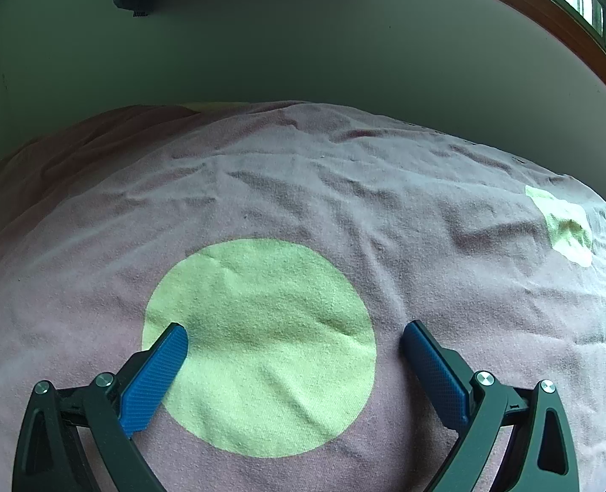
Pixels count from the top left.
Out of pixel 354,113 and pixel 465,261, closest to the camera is pixel 465,261.
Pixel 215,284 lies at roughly one hundred four millimetres from the camera.
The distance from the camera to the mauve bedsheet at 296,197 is one hundred thirty-seven millimetres.
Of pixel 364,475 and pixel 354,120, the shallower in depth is pixel 364,475.
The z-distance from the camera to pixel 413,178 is one hundred fifty-one millimetres.
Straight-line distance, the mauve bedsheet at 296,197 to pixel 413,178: seventy-seven millimetres.
